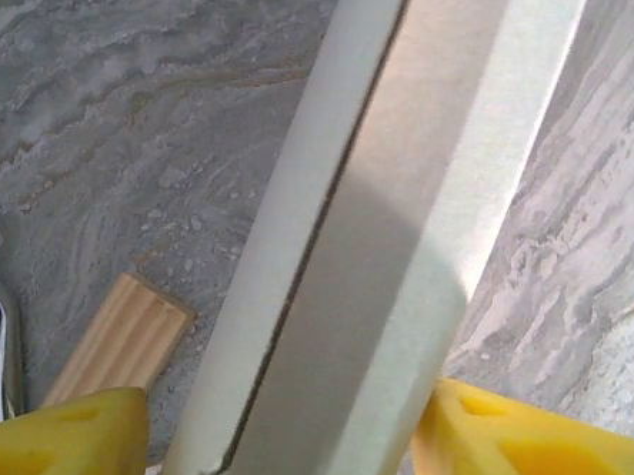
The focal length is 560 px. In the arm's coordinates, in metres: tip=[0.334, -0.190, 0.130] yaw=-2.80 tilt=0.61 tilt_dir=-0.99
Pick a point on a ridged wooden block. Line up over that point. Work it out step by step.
Ridged wooden block: at (132, 338)
Where the gripper would land: (274, 415)
Gap right in the image ≈ -0.068 m
Gap up in the image ≈ 0.003 m
Image right, in the arm's axes = (cos(yaw), sin(yaw)) = (cos(-2.80), sin(-2.80)) = (-0.942, -0.335)
Image up, in the arm's axes = (-sin(yaw), cos(yaw)) = (0.335, -0.942)
Move = gap right × image right + gap up × image up = -0.068 × (-0.942, -0.335) + 0.003 × (0.335, -0.942) = (0.065, 0.020) m
Goal = tip + move = (0.334, -0.190) + (0.065, 0.020) = (0.399, -0.170) m
Length of the move = √(0.065² + 0.020²) = 0.068 m
Lined up before moving (within 0.02 m)? 0.068 ≥ 0.02, so no
